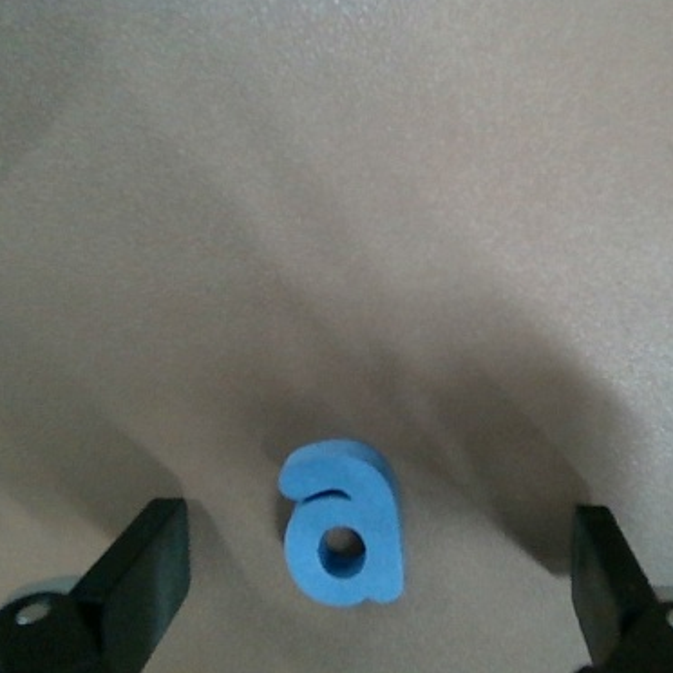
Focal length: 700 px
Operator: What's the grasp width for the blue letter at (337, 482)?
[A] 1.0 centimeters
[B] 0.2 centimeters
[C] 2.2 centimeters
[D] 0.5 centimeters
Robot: [C] 2.2 centimeters
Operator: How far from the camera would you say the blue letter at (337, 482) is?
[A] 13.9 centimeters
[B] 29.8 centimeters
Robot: [A] 13.9 centimeters
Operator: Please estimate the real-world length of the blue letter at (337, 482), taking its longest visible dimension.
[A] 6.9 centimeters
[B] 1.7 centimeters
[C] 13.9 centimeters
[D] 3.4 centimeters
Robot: [D] 3.4 centimeters
